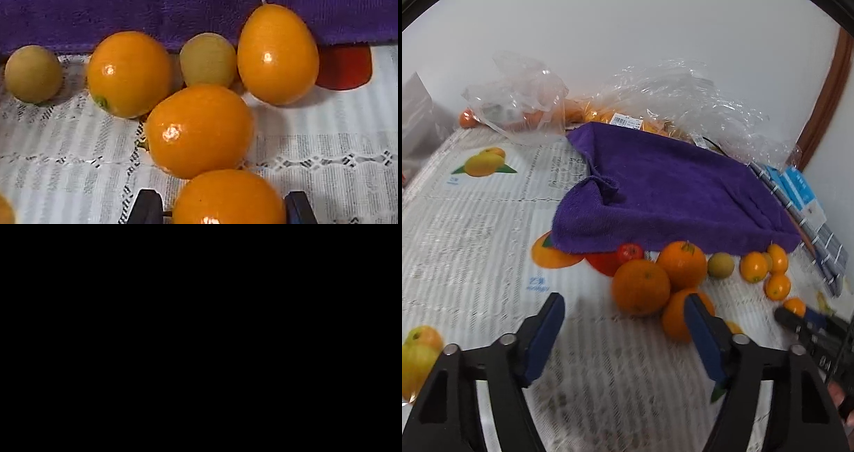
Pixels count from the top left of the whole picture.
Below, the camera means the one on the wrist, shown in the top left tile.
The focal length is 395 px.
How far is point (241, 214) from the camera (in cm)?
10.1
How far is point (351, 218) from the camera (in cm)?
12.5
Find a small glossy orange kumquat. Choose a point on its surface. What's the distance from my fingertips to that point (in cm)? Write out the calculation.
Where the fingertips would meet: at (225, 210), depth ≈ 12.9 cm
Small glossy orange kumquat: at (229, 220), depth ≈ 10.0 cm
Forward = object depth - fingertip depth = 10.0 - 12.9 = -2.9 cm
Right of the fingertips ≈ 0.1 cm
Down from the fingertips ≈ -0.5 cm
Total distance = √(forward² + right² + down²) = √((-2.9)² + 0.1² + (-0.5)²) = 2.9 cm
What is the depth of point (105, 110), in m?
0.151
